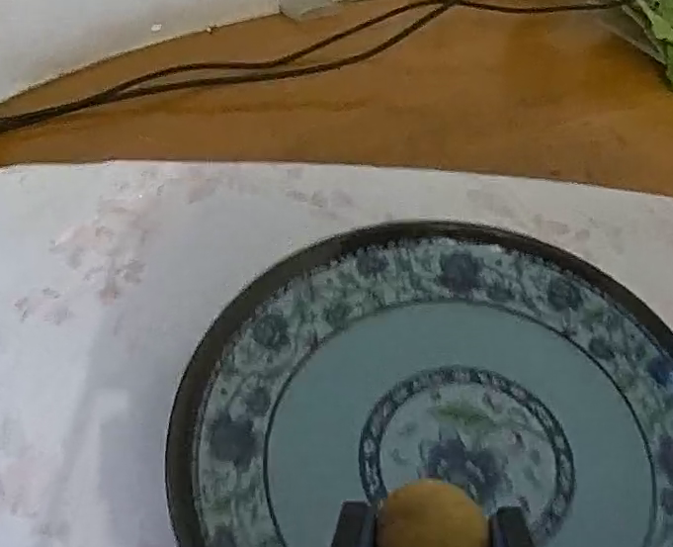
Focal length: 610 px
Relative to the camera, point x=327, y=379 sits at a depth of 193 millimetres.
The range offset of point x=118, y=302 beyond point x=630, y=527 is 64 millimetres.
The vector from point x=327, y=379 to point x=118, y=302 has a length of 89 millimetres.
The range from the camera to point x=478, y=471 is 172 millimetres.
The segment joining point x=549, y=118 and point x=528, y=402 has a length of 212 millimetres.
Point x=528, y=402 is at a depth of 189 millimetres.
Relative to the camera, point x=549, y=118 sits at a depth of 339 millimetres.
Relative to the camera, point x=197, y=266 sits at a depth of 237 millimetres.
